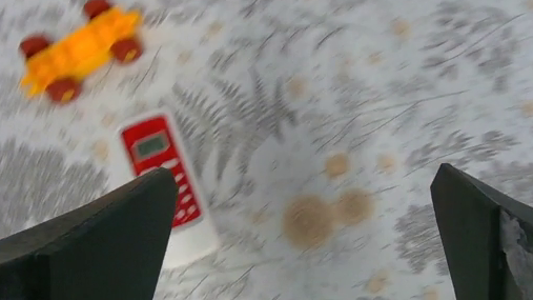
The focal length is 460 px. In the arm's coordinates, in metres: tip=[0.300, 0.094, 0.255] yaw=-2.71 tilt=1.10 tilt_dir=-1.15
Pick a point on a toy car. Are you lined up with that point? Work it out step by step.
Toy car: pixel (61, 61)
Going straight down, the gripper lands at: (300, 208)
Gap right in the picture ≈ -0.208 m
Gap up in the picture ≈ 0.124 m
Picture right, in the arm's axes = (cos(yaw), sin(yaw)) = (cos(-2.71), sin(-2.71)) = (-0.908, -0.418)
Picture up, in the arm's axes = (-sin(yaw), cos(yaw)) = (0.418, -0.908)
Move = gap right · picture right + gap up · picture up = -0.208 · (-0.908, -0.418) + 0.124 · (0.418, -0.908) = (0.241, -0.026) m
Goal = tip + move = (0.300, 0.094) + (0.241, -0.026) = (0.541, 0.068) m
Distance to move = √(0.241² + (-0.026)²) = 0.242 m
Lined up (within 0.02 m)? 0.242 ≥ 0.02, so no
